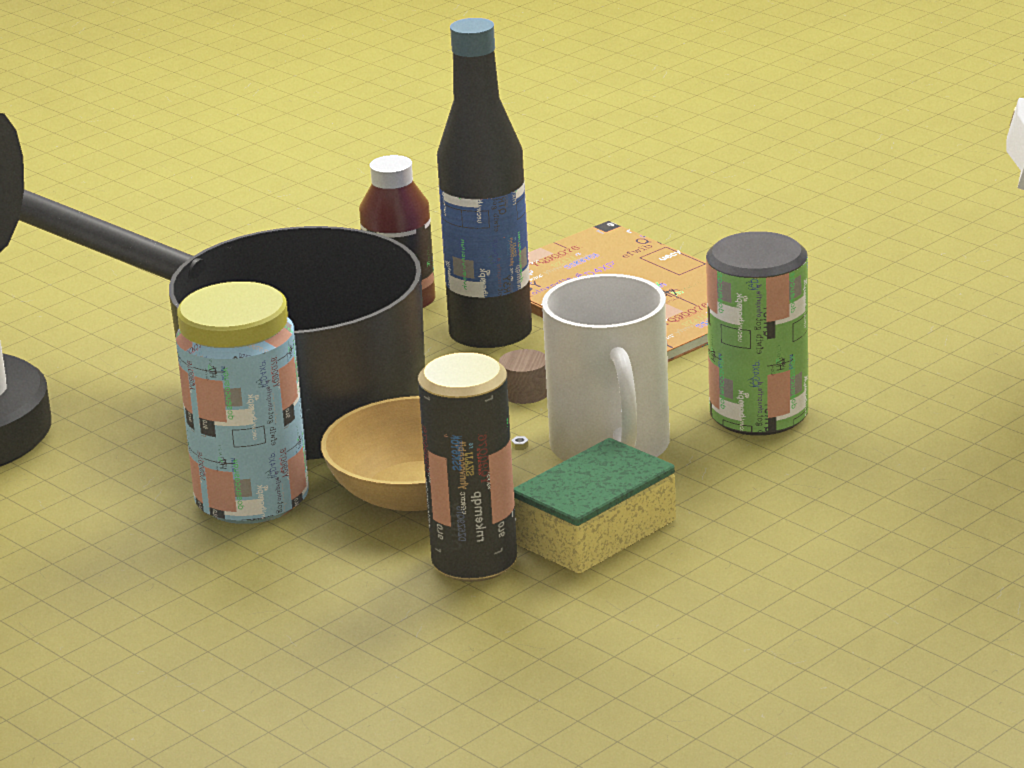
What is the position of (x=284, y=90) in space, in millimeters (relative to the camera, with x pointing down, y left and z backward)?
(-255, 198, -2524)

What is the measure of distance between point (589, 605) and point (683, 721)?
0.137 m

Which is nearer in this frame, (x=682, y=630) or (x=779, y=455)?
(x=682, y=630)

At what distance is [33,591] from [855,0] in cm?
115.7

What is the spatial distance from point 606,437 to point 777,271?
0.504 feet

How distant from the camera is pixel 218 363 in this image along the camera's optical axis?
1793 mm

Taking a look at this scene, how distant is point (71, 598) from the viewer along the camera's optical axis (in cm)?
178.1

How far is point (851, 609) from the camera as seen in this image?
1.723 meters

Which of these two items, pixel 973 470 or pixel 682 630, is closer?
pixel 682 630

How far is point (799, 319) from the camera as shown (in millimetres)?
1891

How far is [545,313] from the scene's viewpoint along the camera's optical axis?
1.870m

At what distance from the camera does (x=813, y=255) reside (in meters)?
2.167

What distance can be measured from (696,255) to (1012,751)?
2.218ft

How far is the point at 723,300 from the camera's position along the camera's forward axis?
1.882 m

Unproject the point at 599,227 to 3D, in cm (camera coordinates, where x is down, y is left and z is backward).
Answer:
(-11.9, -6.7, -221.0)

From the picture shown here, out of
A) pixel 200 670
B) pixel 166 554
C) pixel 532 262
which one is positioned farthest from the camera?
pixel 532 262

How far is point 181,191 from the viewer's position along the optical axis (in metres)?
2.337
